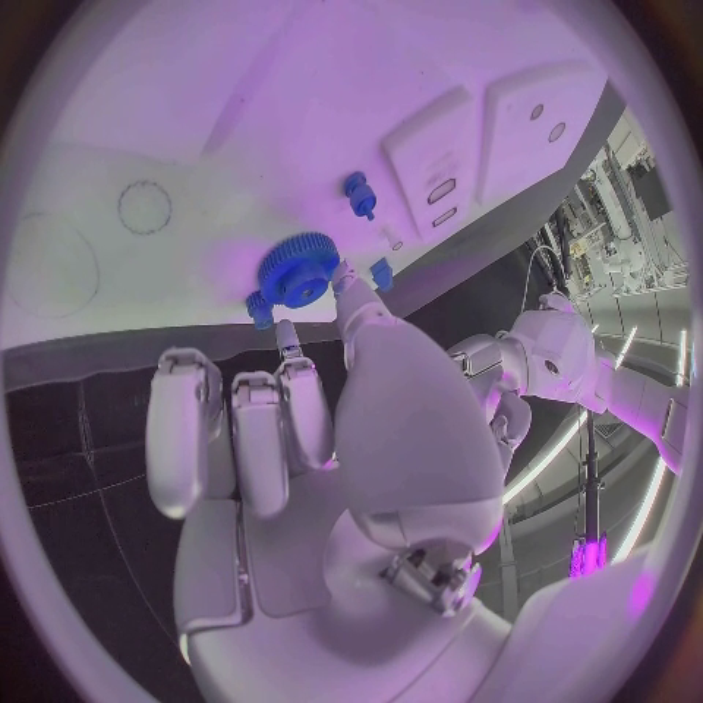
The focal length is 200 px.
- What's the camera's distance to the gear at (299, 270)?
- Approx. 118mm
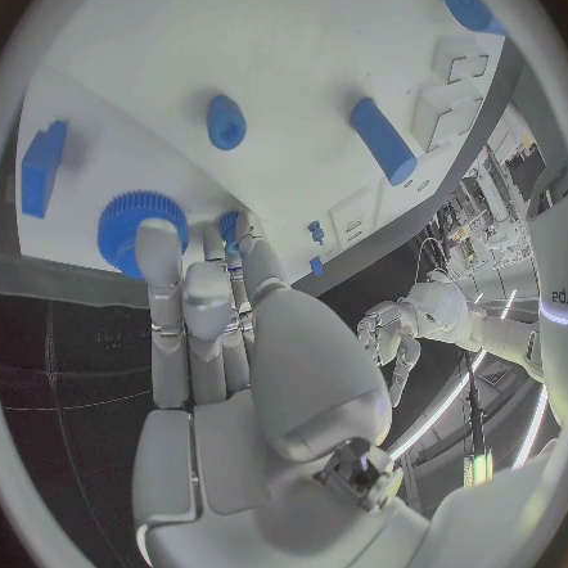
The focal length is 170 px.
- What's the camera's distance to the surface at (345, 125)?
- Approx. 82mm
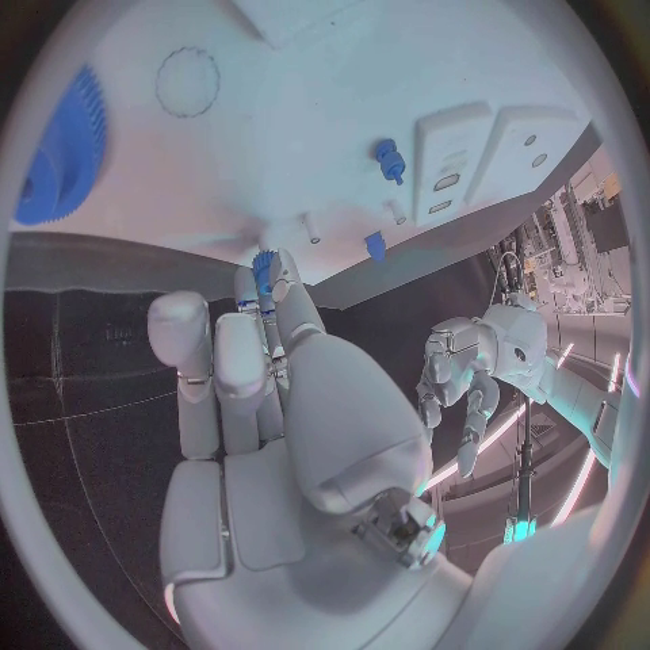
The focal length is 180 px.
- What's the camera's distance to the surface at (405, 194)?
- Approx. 133mm
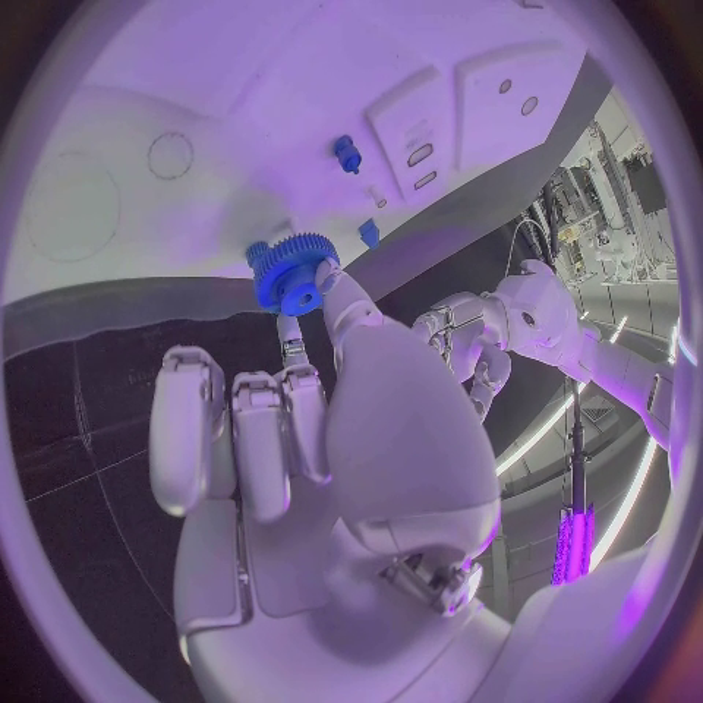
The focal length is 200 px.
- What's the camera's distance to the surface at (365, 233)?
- Approx. 213mm
